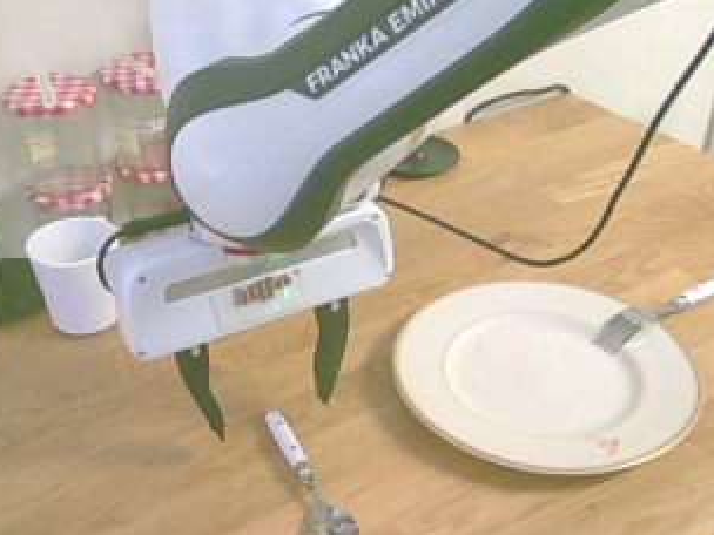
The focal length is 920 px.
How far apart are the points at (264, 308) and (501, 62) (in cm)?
31.4
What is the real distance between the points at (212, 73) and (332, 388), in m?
0.34
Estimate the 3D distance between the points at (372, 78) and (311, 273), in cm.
26.9
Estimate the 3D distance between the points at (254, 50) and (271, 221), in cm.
8.8
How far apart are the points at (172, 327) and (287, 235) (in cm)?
19.5
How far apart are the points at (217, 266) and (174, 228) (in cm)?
3.8
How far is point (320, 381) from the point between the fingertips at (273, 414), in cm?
4.5
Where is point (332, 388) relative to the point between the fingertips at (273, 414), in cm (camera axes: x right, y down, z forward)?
4.6, -2.0, -0.2
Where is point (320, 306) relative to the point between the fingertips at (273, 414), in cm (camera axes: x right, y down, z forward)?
3.7, -8.3, -4.8
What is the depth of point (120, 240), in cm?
58.7
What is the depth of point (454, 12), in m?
0.36
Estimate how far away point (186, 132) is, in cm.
43.8
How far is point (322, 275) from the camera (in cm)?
65.1
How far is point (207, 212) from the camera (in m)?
0.45
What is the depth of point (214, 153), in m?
0.43
